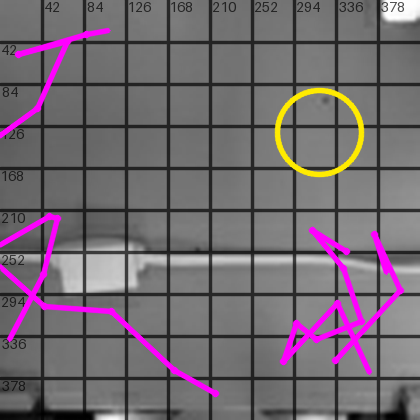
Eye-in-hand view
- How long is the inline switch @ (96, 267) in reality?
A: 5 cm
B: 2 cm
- A: 5 cm
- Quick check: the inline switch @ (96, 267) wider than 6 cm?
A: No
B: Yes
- A: No
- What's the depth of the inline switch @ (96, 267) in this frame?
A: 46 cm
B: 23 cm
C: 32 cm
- C: 32 cm
